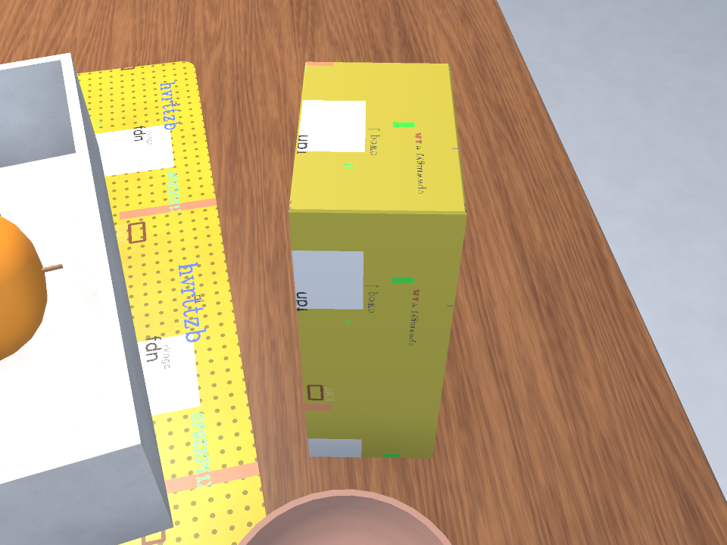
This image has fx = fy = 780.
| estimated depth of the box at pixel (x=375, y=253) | 280 mm. |
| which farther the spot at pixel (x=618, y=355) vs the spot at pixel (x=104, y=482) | The spot at pixel (x=618, y=355). |
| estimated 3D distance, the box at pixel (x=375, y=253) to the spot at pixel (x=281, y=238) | 220 mm. |
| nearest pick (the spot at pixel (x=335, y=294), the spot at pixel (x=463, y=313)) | The spot at pixel (x=335, y=294). |
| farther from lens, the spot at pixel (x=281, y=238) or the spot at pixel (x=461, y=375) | The spot at pixel (x=281, y=238). |
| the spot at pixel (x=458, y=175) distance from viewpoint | 278 mm. |
